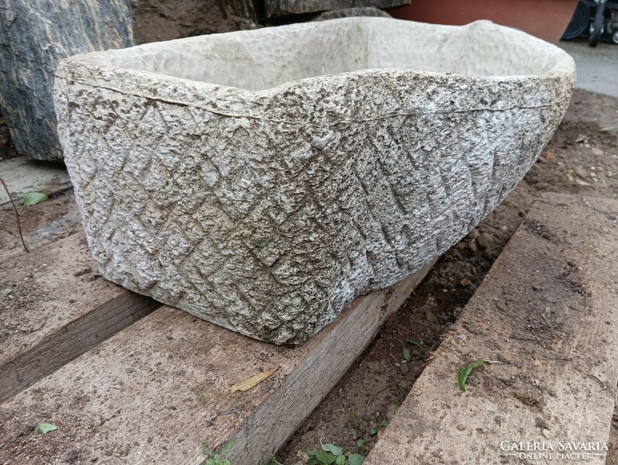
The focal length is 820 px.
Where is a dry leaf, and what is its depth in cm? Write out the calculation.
Position in the image: (253, 380)
Edges: (229, 391), (278, 368)
Apparent size = √((278 − 229)² + (391 − 368)²) = 54 px
True size ≈ 4.5 cm
Depth = focal length × true size / apparent size = 820 × 4.5 / 54 = 68.3 cm
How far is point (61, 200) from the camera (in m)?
0.957
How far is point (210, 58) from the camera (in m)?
0.882
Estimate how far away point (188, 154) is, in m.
0.645
